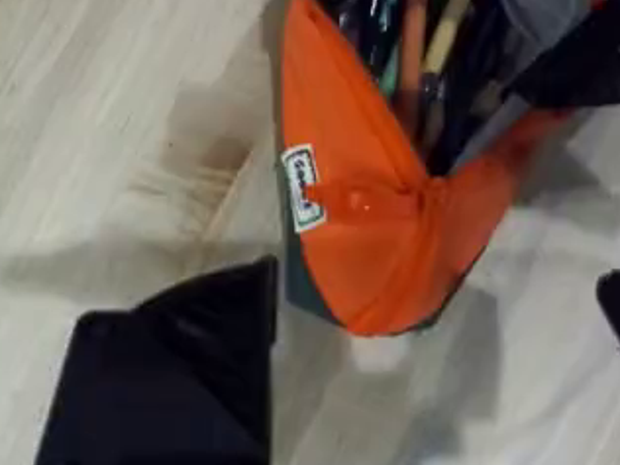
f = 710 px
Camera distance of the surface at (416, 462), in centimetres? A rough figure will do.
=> About 36 cm.
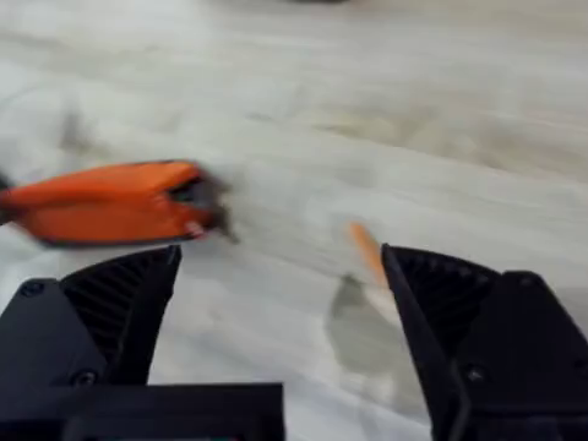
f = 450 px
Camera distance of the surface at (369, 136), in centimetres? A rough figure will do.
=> About 43 cm.
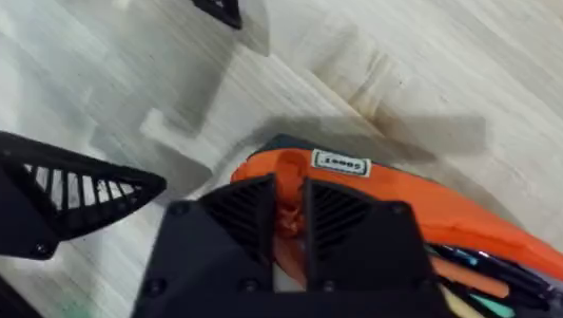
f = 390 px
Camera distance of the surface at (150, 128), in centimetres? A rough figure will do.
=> About 30 cm.
